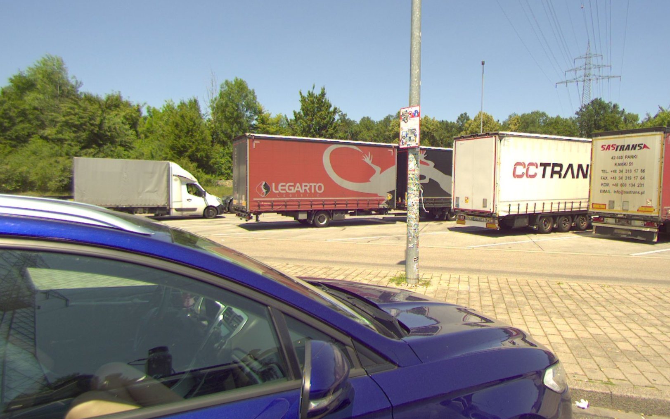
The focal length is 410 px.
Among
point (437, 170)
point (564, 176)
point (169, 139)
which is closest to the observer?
point (564, 176)

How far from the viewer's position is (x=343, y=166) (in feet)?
64.3

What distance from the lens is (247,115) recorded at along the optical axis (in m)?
41.6

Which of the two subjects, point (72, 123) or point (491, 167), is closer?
point (491, 167)

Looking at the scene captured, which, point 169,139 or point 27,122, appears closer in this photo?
point 169,139

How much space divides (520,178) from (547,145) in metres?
2.11

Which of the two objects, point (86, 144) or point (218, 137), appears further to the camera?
point (218, 137)

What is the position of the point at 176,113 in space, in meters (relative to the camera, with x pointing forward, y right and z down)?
(43.82, -16.62, -9.72)

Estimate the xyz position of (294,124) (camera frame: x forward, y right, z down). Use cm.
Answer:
(4477, -435, -896)

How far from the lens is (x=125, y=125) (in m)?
41.3

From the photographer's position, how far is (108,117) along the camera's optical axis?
41021 millimetres

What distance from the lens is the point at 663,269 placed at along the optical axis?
876 cm

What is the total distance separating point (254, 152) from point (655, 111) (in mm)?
39038

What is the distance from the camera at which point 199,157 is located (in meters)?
38.5

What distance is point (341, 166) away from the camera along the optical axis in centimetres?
1956

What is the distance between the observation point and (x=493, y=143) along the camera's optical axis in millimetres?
15376

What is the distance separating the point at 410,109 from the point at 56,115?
42319 millimetres

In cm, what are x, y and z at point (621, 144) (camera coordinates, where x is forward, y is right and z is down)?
(1460, 1075, -236)

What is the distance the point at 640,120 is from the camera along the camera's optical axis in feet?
122

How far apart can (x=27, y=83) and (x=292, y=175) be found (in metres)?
42.6

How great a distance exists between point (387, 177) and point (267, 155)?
6.33m

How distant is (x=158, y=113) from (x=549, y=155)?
3907 centimetres

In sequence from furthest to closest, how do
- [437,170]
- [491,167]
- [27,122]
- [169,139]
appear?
[27,122] > [169,139] > [437,170] > [491,167]
